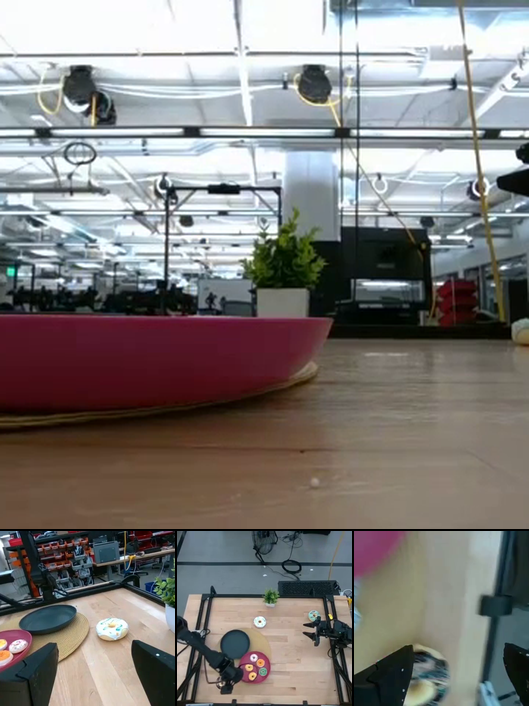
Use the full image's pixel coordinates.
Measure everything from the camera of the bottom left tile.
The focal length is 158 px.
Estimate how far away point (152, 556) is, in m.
2.474
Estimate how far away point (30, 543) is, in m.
0.601
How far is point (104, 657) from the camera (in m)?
0.338
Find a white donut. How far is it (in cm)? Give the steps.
Position in the image: (111, 628)
Opposite edges: (96, 629), (128, 629)
Span in the image = 128 - 96 = 32 px
True span ≈ 8.0 cm
Depth = focal length · true span / span in the image = 158 · 8.0 / 32 = 39.5 cm
